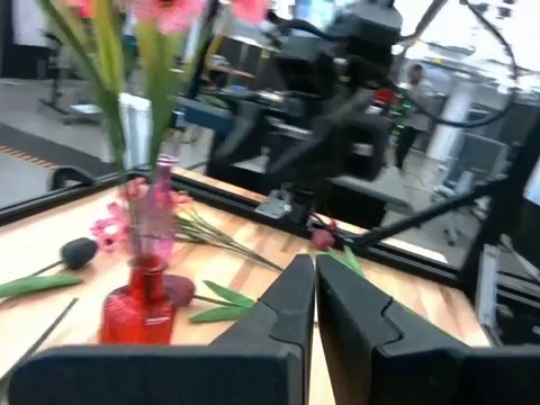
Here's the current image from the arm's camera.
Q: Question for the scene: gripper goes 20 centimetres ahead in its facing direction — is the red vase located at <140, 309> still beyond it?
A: no
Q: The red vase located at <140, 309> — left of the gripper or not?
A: yes
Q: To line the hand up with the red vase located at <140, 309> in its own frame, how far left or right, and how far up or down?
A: left 12.2 centimetres, then down 11.8 centimetres
